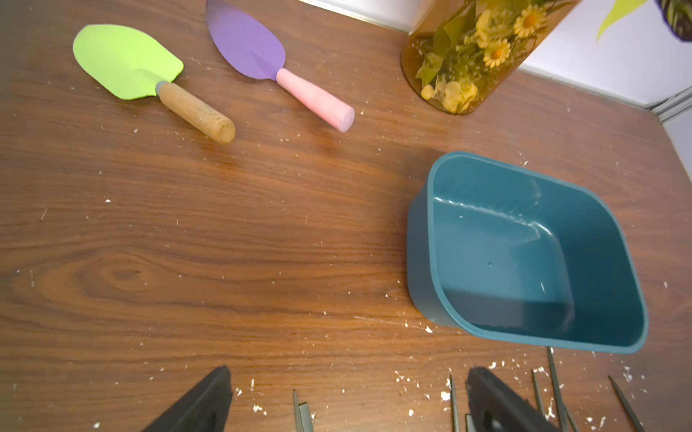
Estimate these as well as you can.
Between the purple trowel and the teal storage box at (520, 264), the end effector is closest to the teal storage box.
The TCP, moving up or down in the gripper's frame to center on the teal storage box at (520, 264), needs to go 77 mm down.
